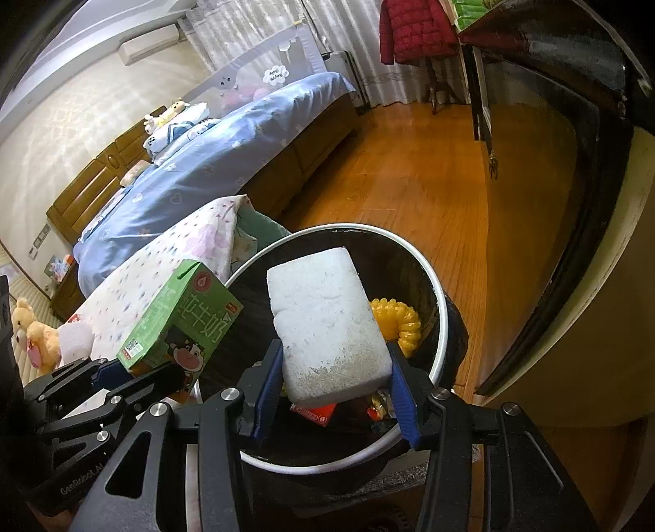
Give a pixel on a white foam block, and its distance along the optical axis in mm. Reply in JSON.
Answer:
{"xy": [328, 323], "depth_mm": 116}

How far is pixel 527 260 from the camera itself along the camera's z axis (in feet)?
0.56

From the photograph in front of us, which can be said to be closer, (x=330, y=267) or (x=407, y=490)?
(x=330, y=267)

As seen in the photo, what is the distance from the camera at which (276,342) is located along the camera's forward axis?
0.11 meters

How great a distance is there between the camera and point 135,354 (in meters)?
0.11

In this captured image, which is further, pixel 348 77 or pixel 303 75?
pixel 348 77

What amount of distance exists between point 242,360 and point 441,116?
77.10 inches

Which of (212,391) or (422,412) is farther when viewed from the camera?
(212,391)

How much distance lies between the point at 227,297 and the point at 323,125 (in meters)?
1.36

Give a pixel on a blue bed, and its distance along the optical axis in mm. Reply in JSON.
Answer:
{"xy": [229, 163], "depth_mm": 759}

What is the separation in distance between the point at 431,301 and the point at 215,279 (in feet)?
0.46

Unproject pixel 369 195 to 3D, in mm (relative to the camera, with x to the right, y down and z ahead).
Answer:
(158, -369, 1040)

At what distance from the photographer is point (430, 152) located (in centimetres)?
113.2

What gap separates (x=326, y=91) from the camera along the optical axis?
1.14 meters

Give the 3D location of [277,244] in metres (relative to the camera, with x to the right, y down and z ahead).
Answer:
(-0.053, -0.035, 0.237)

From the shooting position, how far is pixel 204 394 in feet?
0.54

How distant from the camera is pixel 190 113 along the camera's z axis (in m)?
1.32

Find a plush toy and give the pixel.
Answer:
(33, 336)

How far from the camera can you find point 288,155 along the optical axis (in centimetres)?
102.5

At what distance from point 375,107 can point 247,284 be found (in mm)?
2416
